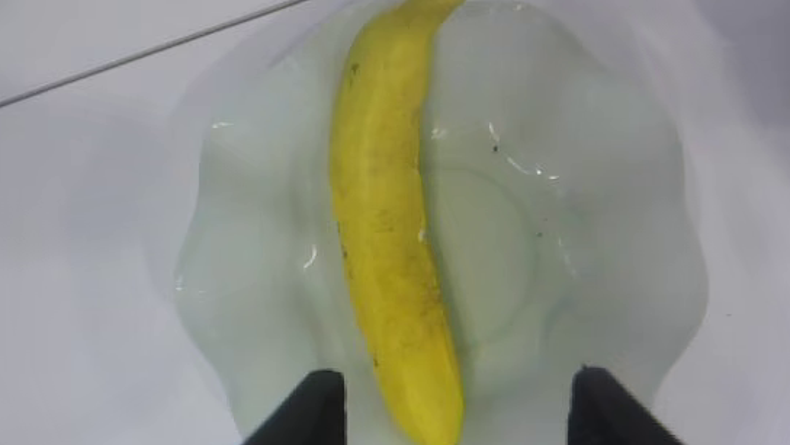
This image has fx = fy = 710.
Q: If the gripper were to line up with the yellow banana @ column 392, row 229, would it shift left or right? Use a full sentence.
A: Relative to my fingers, the yellow banana @ column 392, row 229 is on my left.
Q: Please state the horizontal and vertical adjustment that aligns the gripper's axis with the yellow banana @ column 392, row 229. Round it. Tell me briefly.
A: Shift 3 centimetres left and 4 centimetres down.
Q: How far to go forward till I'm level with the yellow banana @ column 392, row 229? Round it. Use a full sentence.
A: In the gripper's forward direction, the gap from the tips to the yellow banana @ column 392, row 229 measures 19 centimetres.
